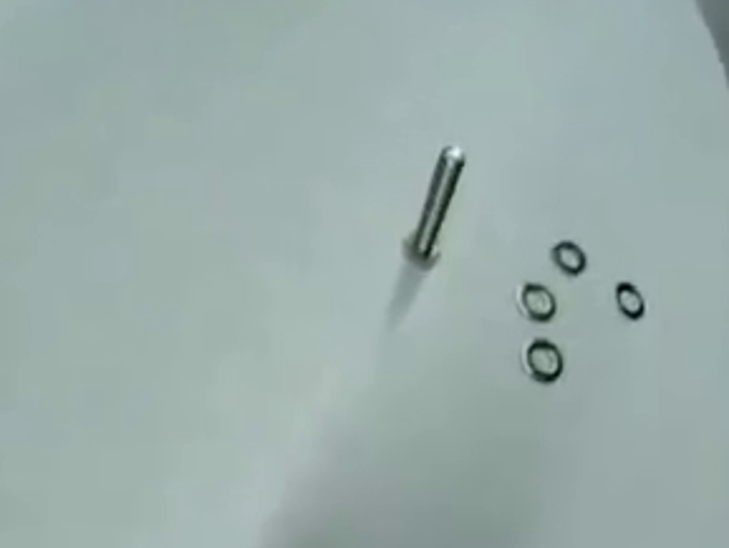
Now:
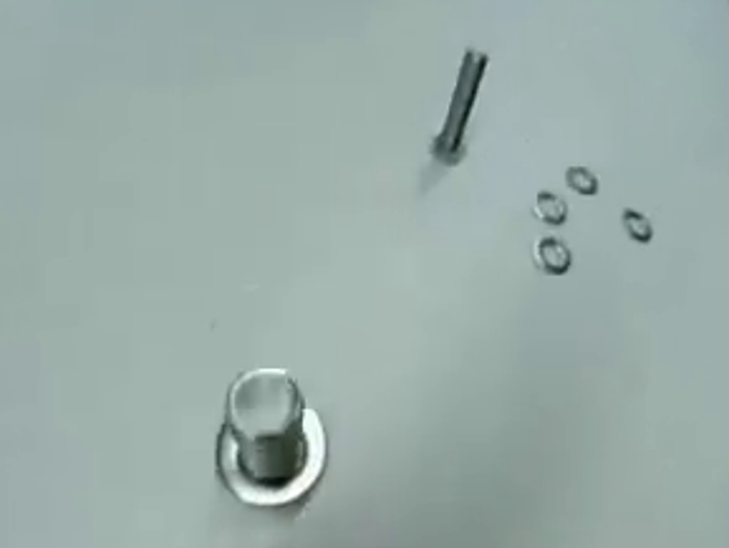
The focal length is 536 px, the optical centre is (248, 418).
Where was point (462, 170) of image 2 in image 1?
[439, 272]
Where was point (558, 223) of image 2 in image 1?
[547, 319]
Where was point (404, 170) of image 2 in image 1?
[381, 280]
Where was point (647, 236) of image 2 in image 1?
[639, 310]
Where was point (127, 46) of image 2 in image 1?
[58, 152]
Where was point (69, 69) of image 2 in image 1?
out of view
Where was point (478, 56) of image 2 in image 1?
[452, 161]
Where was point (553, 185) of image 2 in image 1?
[539, 272]
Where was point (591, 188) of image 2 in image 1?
[579, 265]
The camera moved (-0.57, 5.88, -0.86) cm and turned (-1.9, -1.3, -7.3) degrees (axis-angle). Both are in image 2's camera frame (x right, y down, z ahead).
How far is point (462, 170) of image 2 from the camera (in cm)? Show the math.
In image 1: (439, 272)
Lens distortion: too large to triangulate
Depth by eye ≈ 22.1 cm
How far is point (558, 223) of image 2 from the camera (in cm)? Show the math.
In image 1: (547, 319)
Lens distortion: too large to triangulate
Depth by eye ≈ 21.1 cm
